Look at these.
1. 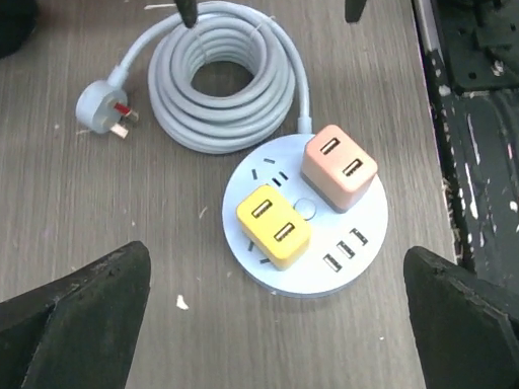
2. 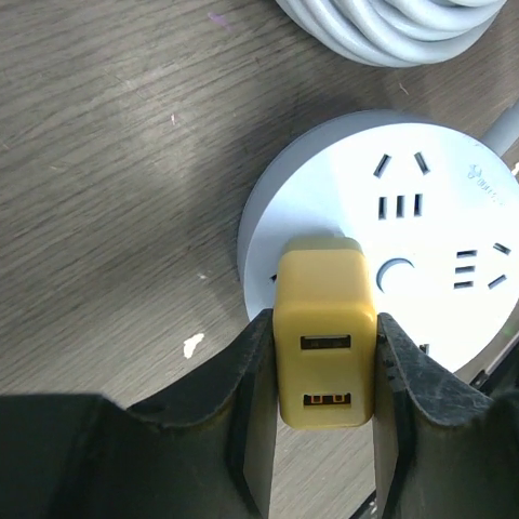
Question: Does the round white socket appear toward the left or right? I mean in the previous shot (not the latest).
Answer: Right

